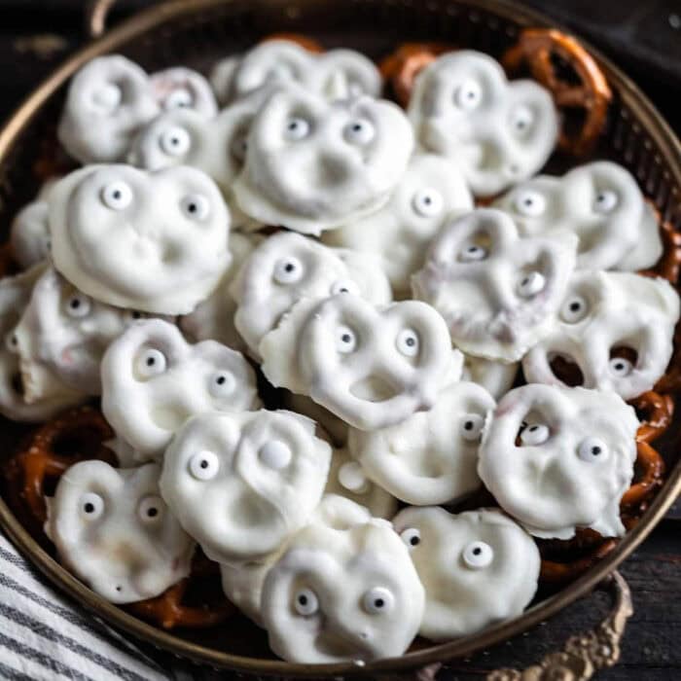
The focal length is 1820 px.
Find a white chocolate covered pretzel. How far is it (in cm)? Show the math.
Location: (495, 282)
Edge pixels: (423, 267), (561, 300)
Size in pixels = √((561 − 423)² + (300 − 267)²) = 142 px
True size ≈ 4.2 cm
Depth = focal length × true size ÷ size in pixels = 1820 × 4.2 ÷ 142 = 53.8 cm
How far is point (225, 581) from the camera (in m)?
0.52
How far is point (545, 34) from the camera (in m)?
0.60
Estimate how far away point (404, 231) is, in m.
0.56
